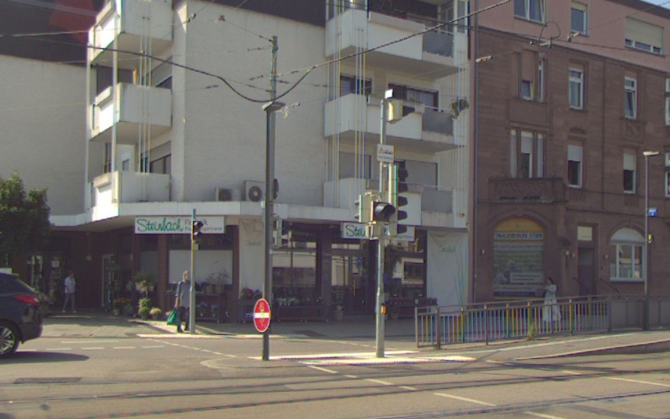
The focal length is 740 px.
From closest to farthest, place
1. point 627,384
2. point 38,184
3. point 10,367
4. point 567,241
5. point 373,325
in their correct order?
point 627,384
point 10,367
point 373,325
point 38,184
point 567,241

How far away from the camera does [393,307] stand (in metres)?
26.9

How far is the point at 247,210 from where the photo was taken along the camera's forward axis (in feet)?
75.1

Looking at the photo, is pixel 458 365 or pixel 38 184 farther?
pixel 38 184

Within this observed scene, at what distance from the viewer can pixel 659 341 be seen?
1705 centimetres

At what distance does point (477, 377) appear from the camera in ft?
36.7

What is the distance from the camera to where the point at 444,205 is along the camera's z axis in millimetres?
27689

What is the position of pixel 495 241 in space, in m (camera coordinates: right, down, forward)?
(6.68, 1.32, 30.83)

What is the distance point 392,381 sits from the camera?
1059cm

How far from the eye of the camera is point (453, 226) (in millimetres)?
29529

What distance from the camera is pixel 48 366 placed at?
11.8 metres

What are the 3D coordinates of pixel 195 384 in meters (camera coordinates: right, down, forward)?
(-1.96, 2.35, 10.19)

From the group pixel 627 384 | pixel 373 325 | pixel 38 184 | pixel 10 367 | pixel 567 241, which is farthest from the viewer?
pixel 567 241

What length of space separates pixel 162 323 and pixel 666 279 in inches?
1033

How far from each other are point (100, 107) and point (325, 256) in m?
9.14

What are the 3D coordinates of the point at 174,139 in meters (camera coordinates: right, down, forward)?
(-5.25, -2.18, 24.17)

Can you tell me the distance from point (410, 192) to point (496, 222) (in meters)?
6.08

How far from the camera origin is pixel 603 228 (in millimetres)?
34527

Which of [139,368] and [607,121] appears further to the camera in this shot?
[607,121]

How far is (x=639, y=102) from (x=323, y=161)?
1816 centimetres

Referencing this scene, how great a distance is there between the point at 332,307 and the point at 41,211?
1049 centimetres

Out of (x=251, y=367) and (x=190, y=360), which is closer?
(x=251, y=367)

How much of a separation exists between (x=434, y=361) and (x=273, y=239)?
9.61 metres
